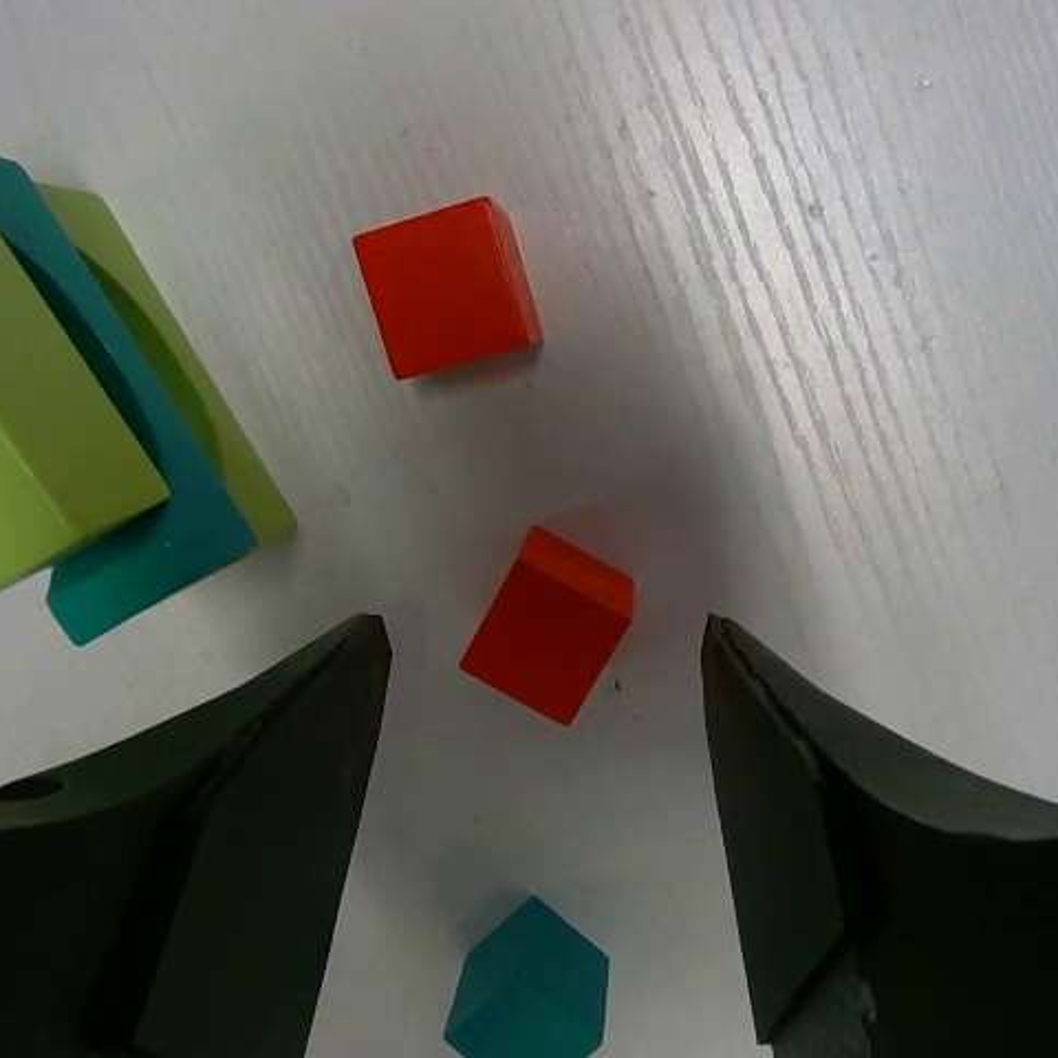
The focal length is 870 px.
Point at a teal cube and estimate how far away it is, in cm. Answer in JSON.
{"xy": [532, 990], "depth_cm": 18.1}
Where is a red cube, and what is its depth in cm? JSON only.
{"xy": [547, 638], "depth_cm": 15.9}
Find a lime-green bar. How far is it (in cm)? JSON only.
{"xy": [9, 461], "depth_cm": 11.2}
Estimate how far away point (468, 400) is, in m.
0.174
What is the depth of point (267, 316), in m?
0.172
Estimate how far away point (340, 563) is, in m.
0.185
